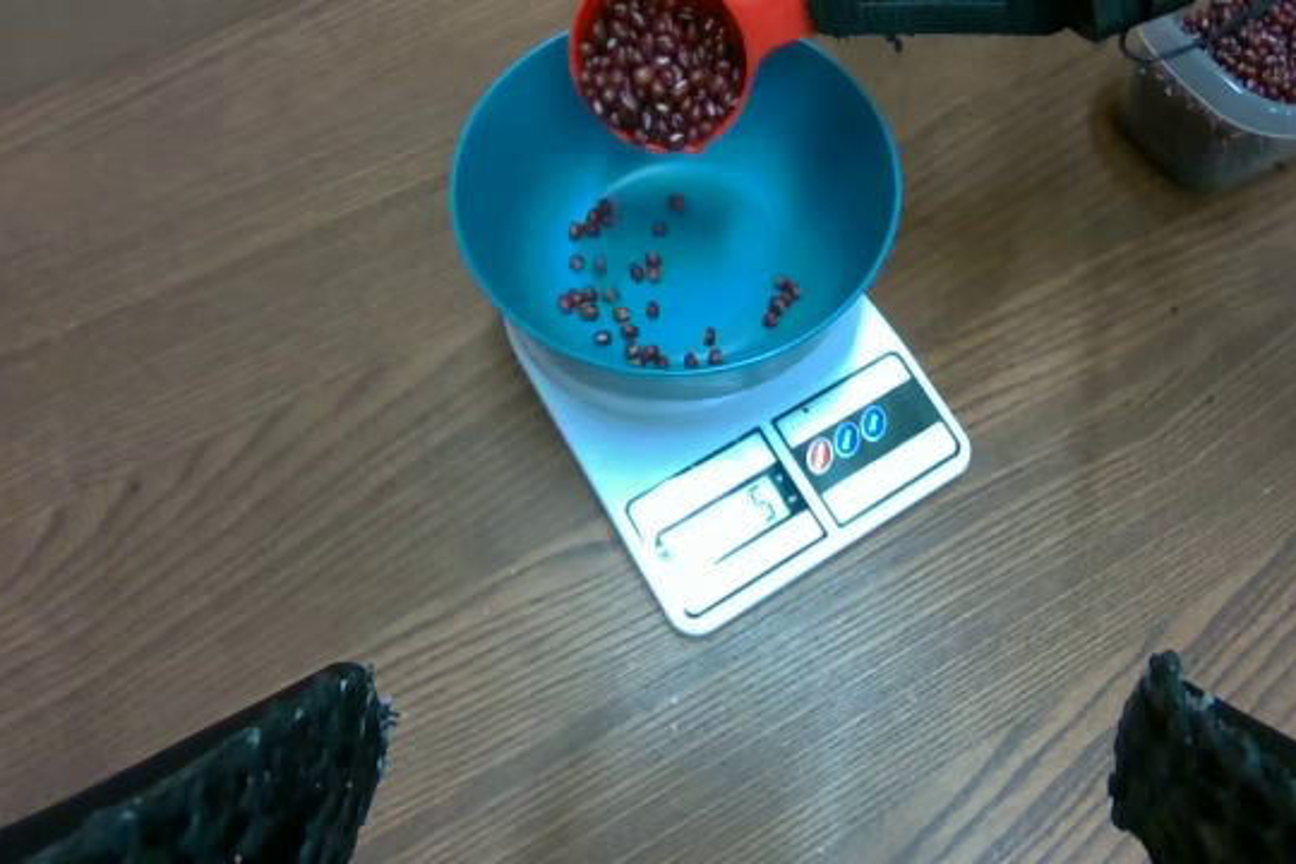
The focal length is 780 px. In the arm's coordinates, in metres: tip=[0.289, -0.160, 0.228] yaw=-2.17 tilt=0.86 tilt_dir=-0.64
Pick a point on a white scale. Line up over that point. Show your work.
White scale: pixel (752, 478)
Spot straight below the gripper: (734, 750)
Offset right in the image ~ 0.005 m
Offset up in the image ~ 0.108 m
Image right, in the arm's axes = (cos(yaw), sin(yaw)) = (cos(-2.17), sin(-2.17)) = (-0.564, -0.826)
Image up, in the arm's axes = (-sin(yaw), cos(yaw)) = (0.826, -0.564)
Move = offset right * image right + offset up * image up = 0.005 * (-0.564, -0.826) + 0.108 * (0.826, -0.564) = (0.086, -0.065) m
Goal = tip + move = (0.289, -0.160) + (0.086, -0.065) = (0.375, -0.225) m
Distance to move = sqrt(0.086**2 + (-0.065)**2) = 0.108 m
Already lined up (within 0.02 m)? 0.108 >= 0.02, so no
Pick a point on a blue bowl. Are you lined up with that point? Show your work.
Blue bowl: pixel (790, 188)
Spot straight below the gripper: (734, 750)
Offset right in the image ~ 0.021 m
Offset up in the image ~ 0.241 m
Image right, in the arm's axes = (cos(yaw), sin(yaw)) = (cos(-2.17), sin(-2.17)) = (-0.564, -0.826)
Image up, in the arm's axes = (-sin(yaw), cos(yaw)) = (0.826, -0.564)
Move = offset right * image right + offset up * image up = 0.021 * (-0.564, -0.826) + 0.241 * (0.826, -0.564) = (0.187, -0.153) m
Goal = tip + move = (0.289, -0.160) + (0.187, -0.153) = (0.476, -0.313) m
Distance to move = sqrt(0.187**2 + (-0.153)**2) = 0.242 m
Lined up (within 0.02 m)? 0.242 >= 0.02, so no
